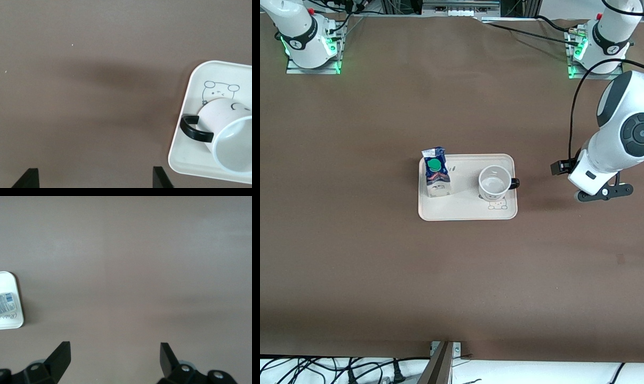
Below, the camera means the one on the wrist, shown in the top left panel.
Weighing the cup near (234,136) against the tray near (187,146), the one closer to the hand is the tray.
